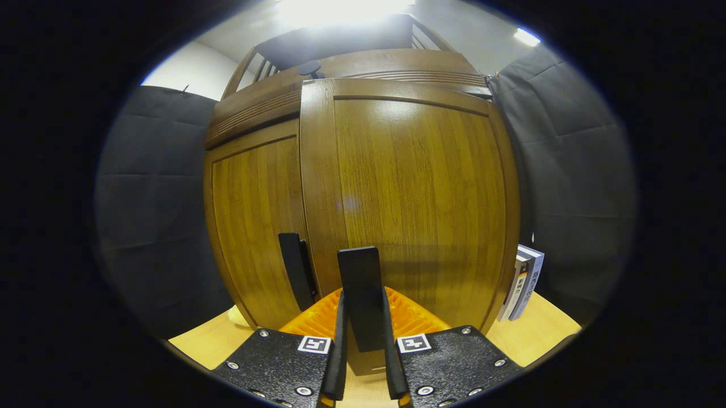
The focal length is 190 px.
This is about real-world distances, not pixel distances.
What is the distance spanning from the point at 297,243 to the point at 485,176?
0.776 feet

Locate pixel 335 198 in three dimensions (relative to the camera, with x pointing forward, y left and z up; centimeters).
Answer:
(14.8, 2.3, 1.0)

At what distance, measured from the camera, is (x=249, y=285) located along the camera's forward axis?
265 mm

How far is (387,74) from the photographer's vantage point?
203 mm

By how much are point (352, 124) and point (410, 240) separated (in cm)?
13.0

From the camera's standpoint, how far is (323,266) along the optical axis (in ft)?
0.493

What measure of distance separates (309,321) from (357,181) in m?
0.123

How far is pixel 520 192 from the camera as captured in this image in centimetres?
18.3

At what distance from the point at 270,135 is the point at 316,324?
28.2 cm

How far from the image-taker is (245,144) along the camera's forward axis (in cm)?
24.2

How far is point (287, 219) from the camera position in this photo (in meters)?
0.241

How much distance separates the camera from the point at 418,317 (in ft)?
0.276

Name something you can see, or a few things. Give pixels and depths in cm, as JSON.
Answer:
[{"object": "door", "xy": [414, 192], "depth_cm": 15.8}]

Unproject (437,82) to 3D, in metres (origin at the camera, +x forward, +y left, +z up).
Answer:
(0.192, -0.108, 0.212)

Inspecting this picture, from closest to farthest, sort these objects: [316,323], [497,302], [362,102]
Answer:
1. [316,323]
2. [362,102]
3. [497,302]

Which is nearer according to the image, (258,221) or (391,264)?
(391,264)

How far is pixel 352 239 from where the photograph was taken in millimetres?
151
